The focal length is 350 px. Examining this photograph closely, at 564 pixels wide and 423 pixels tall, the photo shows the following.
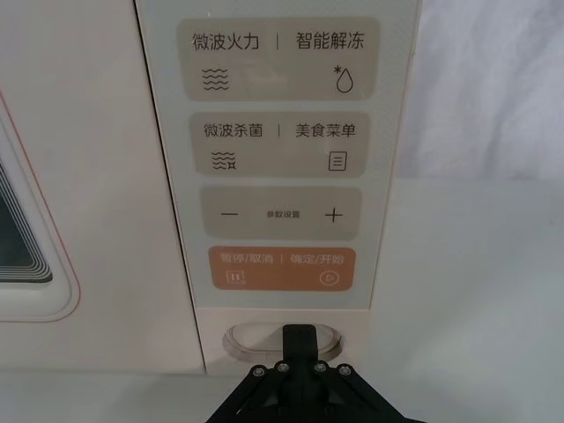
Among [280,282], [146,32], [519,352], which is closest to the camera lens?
[146,32]

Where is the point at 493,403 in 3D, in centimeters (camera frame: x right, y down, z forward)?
(11.4, 10.2, 18.5)

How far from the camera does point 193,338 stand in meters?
0.168

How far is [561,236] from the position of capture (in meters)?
0.314

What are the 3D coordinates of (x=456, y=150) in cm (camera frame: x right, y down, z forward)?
(24.5, -8.9, 48.3)

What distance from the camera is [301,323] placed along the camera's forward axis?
0.518 ft

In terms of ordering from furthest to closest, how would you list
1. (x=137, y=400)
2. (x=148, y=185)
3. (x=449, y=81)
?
1. (x=449, y=81)
2. (x=137, y=400)
3. (x=148, y=185)

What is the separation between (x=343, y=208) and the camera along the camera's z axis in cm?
12.6

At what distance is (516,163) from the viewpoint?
0.486m

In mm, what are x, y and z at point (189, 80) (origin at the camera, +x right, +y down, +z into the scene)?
(-28, -41, 105)

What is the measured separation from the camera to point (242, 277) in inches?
5.72

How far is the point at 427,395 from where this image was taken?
188 millimetres

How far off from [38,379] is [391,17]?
0.804ft

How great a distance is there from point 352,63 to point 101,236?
113 millimetres

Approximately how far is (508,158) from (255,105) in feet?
1.638

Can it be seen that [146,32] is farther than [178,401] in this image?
No

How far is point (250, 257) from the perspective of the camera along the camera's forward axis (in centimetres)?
14.0

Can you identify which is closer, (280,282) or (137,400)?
(280,282)

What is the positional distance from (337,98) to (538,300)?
24.0 centimetres

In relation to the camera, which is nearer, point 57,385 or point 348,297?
point 348,297

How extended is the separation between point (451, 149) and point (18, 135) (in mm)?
495

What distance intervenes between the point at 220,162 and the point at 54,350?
0.145 meters

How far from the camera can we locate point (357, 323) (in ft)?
0.519
